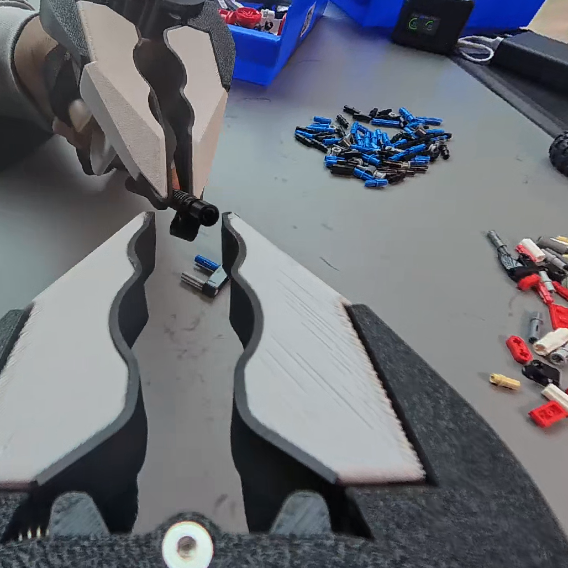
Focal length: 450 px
**Question:** How much distance separates the camera from the connector @ [193, 211]? A rough figure will do.
**Answer:** About 148mm

**Question:** does the camera sit more than 80mm from the spot at pixel [168, 494]
True or false?
**Answer:** True

**Question:** How far is the spot at pixel [431, 127] from me, looking through this camera? A rough figure will do.
**Answer:** About 446mm

**Question:** how far away is the connector @ [193, 211] from the spot at pixel [168, 494]
A rough figure will do.
**Answer:** About 115mm

**Question:** Which lies at the greater depth: the spot at pixel [422, 294] or the spot at pixel [252, 117]?
**Answer:** The spot at pixel [252, 117]

**Question:** Tell me whether the spot at pixel [57, 298] is closer to the camera than the spot at pixel [158, 80]. True or false?
**Answer:** True

